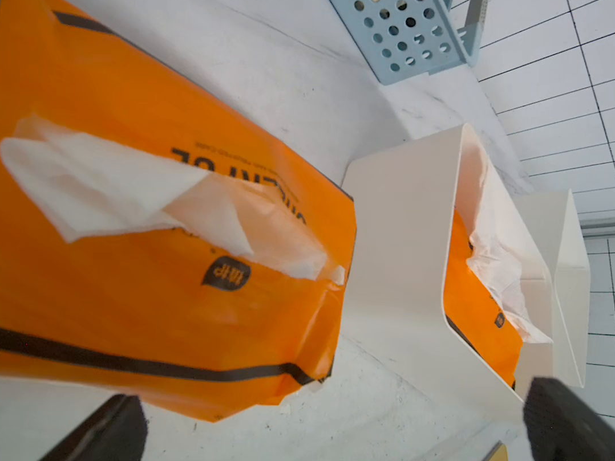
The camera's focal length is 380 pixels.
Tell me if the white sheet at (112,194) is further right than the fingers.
no
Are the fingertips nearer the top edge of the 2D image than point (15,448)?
Yes.
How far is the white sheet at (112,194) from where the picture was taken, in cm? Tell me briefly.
9.1 cm.
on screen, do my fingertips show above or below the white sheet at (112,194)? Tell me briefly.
The fingertips appear below the white sheet at (112,194) in the camera image.
